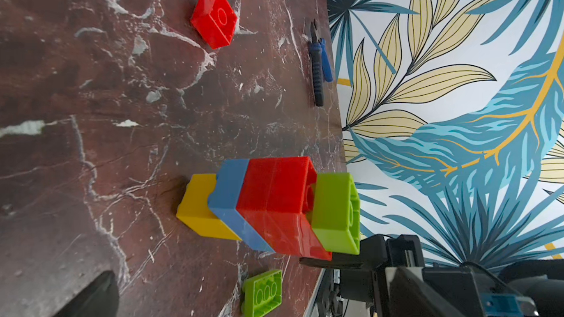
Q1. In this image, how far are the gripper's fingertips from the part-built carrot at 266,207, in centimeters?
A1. About 5.3 centimeters straight-line.

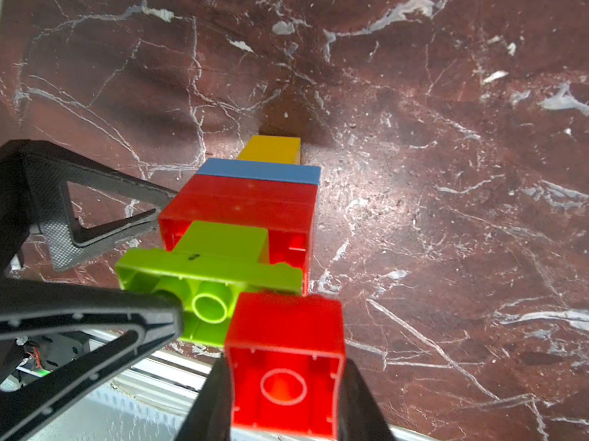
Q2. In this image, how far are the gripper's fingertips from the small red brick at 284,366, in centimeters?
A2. About 0.4 centimeters straight-line.

